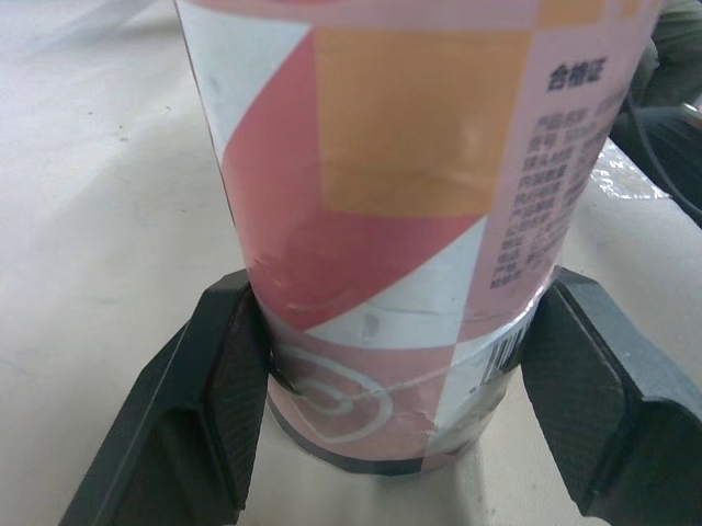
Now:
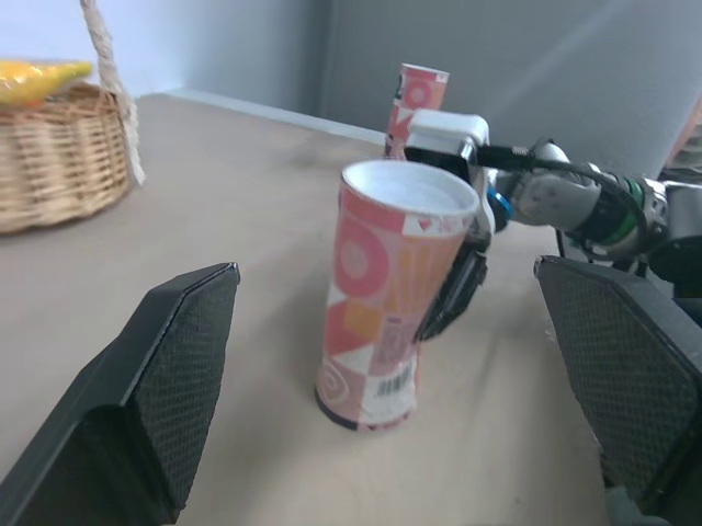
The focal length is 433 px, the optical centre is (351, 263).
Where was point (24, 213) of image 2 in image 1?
out of view
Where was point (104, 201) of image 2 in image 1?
out of view
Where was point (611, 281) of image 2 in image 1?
on the gripper
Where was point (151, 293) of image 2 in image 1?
on the gripper
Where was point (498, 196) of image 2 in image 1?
out of view
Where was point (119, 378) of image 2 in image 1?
on the gripper
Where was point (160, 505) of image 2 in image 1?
on the gripper
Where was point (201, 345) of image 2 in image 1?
on the gripper
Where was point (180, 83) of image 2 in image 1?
out of view
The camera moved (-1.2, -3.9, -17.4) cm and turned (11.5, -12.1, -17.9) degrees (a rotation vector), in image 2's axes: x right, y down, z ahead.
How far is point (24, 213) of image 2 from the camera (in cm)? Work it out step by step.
In image 1: out of view, so can't triangulate
Depth by eye: about 36.1 cm
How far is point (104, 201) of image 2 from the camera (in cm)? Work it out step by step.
In image 1: out of view, so can't triangulate
Depth by eye: about 42.7 cm
